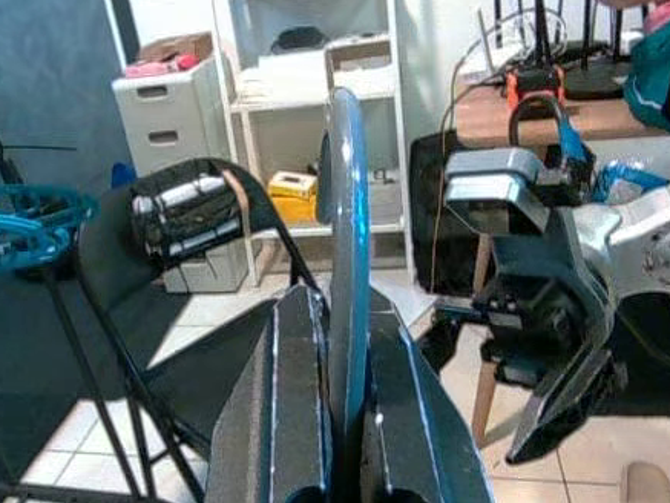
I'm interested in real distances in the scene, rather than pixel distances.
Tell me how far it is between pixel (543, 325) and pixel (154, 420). Roughly 75.7 cm
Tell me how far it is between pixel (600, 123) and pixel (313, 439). Roughly 109.0 cm
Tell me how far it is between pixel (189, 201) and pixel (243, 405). Roughly 102.7 cm
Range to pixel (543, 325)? Roughly 34.7 cm
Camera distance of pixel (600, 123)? Roughly 104.3 cm
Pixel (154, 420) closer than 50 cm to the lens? Nope
